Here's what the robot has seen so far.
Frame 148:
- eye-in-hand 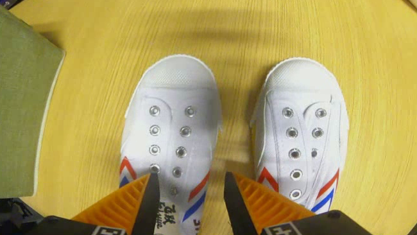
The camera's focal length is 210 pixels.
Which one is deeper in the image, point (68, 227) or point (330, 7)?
Point (330, 7) is further away.

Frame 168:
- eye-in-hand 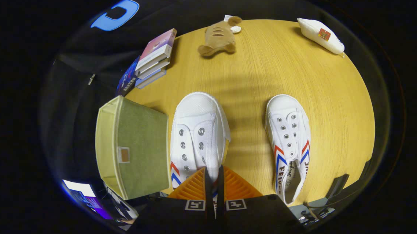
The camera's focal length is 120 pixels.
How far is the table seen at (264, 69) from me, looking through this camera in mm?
Somewhere near 274 mm.

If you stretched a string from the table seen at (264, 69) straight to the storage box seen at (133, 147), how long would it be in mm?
I get 391 mm.

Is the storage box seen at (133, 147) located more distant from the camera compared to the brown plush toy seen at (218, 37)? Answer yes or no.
no

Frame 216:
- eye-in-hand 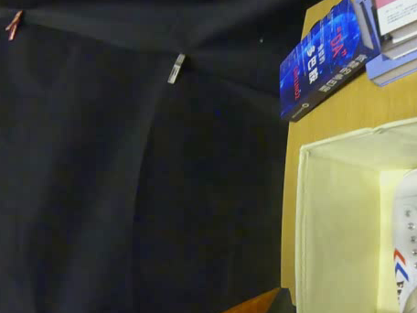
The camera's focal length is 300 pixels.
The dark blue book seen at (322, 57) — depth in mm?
Looks like 481 mm.

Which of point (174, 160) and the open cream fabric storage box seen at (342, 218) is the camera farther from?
It's point (174, 160).

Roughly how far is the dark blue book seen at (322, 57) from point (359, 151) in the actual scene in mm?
Somewhere around 284 mm.

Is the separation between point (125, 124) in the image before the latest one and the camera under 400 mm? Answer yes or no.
yes

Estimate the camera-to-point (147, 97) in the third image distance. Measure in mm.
966 mm.

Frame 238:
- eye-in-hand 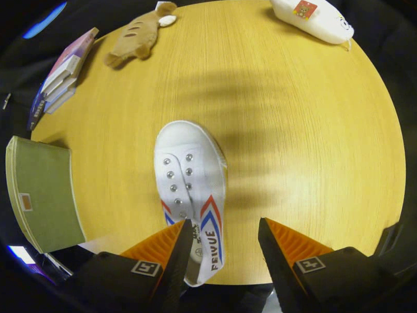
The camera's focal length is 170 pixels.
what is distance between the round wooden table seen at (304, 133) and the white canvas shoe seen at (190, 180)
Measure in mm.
Around 168 mm.

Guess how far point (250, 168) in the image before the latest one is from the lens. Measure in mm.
It's roughly 1003 mm from the lens.

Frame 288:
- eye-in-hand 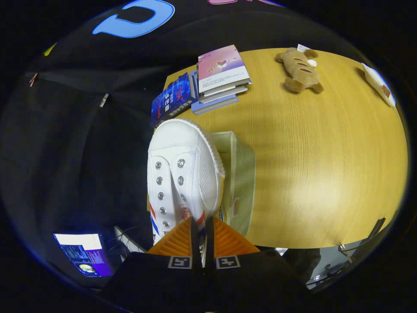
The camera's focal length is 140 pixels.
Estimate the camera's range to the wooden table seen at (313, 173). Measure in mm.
About 206 mm.

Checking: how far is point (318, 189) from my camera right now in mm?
Roughly 194 mm.

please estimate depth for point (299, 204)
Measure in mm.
Looks like 210 mm.

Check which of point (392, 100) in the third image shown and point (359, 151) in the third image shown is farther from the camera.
I'd go with point (392, 100) in the third image shown.

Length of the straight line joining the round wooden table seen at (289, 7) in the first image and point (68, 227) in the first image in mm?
Straight line: 314 mm.

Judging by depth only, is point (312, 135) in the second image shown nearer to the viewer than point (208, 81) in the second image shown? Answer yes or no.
yes

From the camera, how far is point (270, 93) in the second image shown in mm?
Close to 253 mm.

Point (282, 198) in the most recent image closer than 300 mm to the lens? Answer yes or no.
yes

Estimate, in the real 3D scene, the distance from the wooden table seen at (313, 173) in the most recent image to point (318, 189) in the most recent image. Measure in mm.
~35 mm

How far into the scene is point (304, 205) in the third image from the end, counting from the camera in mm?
Approximately 294 mm.

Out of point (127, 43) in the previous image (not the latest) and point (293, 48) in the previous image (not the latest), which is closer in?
That would be point (293, 48) in the previous image (not the latest).

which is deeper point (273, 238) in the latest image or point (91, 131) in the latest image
That's point (91, 131) in the latest image.

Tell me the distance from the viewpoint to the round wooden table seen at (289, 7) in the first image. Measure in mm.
Around 219 mm.

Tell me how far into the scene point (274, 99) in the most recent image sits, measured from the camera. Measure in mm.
It's roughly 268 mm from the lens.

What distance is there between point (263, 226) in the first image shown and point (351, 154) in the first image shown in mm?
I get 158 mm.

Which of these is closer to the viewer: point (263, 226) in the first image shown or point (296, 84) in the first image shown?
Point (263, 226) in the first image shown.

